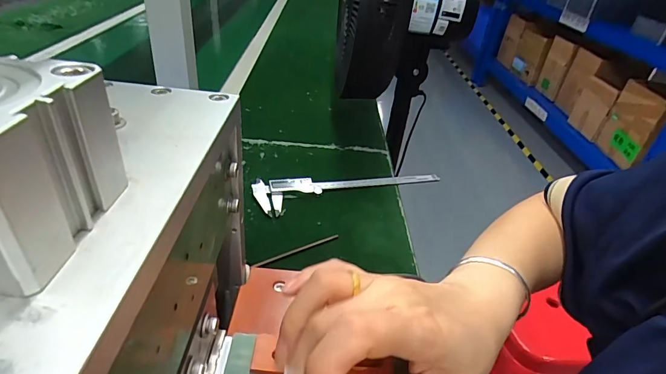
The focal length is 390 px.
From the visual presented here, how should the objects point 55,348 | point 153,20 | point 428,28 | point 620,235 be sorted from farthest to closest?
point 428,28 > point 153,20 > point 620,235 > point 55,348

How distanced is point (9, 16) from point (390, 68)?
106.3 cm

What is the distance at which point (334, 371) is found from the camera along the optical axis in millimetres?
156

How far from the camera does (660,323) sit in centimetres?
21.0

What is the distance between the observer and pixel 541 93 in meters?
2.475

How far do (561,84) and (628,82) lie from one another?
604mm

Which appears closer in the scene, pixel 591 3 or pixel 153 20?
pixel 153 20

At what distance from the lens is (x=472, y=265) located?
27.6 centimetres

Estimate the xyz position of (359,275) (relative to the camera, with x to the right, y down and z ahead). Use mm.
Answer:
(14, 48, 212)

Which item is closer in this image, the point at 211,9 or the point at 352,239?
the point at 352,239

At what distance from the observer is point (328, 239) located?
18.85 inches

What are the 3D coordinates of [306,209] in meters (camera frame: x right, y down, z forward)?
(-0.035, 0.030, 0.523)

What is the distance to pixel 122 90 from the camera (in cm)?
19.6

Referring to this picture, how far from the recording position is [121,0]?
1263 millimetres

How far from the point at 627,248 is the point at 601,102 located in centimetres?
210.6

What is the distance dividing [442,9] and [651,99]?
4.906ft

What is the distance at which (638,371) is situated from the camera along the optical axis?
19.8 centimetres

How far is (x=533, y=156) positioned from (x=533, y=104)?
0.353m

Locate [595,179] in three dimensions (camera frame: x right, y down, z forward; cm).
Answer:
(22.7, -0.7, 33.9)

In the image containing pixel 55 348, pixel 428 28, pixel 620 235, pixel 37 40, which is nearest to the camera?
pixel 55 348

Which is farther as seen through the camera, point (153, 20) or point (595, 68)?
point (595, 68)

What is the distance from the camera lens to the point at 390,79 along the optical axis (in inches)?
29.72

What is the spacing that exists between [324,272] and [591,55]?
2.556 meters
